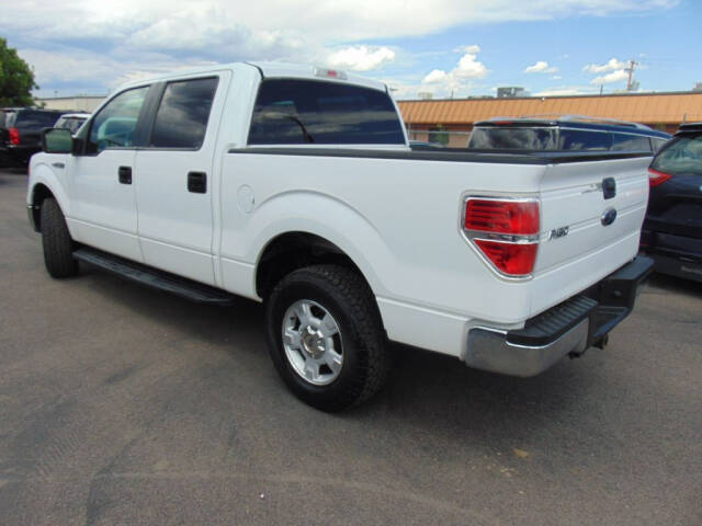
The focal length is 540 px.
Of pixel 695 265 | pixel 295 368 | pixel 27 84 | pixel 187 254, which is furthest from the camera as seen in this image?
pixel 27 84

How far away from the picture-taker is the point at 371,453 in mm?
2742

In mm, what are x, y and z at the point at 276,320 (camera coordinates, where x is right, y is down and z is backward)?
(-437, 340, -3188)

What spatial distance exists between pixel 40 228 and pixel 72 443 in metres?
3.76

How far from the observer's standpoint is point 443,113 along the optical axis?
33812 mm

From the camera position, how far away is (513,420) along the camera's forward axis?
10.2 ft

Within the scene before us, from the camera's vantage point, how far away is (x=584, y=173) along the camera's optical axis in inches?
98.9

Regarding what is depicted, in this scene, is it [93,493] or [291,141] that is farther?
[291,141]

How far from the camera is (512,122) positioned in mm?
7668

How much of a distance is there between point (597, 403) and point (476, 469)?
43.3 inches

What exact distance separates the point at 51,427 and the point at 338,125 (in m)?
2.69

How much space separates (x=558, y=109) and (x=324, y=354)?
97.8ft

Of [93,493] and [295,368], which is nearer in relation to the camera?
[93,493]

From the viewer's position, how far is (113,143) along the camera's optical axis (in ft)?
14.7

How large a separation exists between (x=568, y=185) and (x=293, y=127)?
199 cm

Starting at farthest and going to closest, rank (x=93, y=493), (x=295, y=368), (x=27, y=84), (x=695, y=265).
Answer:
(x=27, y=84), (x=695, y=265), (x=295, y=368), (x=93, y=493)

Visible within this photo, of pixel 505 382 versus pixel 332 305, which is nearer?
pixel 332 305

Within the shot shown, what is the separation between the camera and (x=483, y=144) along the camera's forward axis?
26.4 ft

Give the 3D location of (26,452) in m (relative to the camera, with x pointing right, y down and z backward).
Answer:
(-1.61, 0.94, -2.68)

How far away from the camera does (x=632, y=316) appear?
484 centimetres

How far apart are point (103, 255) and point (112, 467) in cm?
275

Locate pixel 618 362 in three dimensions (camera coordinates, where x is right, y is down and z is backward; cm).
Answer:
(191, 71, -387)

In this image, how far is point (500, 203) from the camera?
217cm
